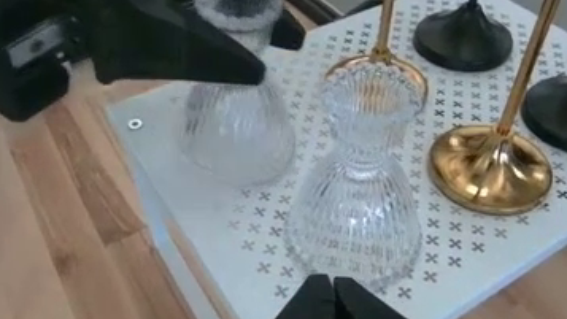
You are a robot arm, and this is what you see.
Give the range difference of the spot at (245, 122) relative to the spot at (7, 13).
A) 68 mm B) 33 mm
=> A
Okay, the spot at (234, 8) versus the spot at (494, 45): which one's closer to the camera?
A) the spot at (494, 45) B) the spot at (234, 8)
=> B
farther from camera: the spot at (361, 23) than the spot at (202, 208)?
A) No B) Yes
=> B
Depth estimate for the spot at (267, 59), please.
A) 189 mm B) 376 mm
=> B
How distant is the spot at (234, 8) from the spot at (202, 208)?
A) 28 mm B) 105 mm C) 54 mm D) 14 mm
=> B
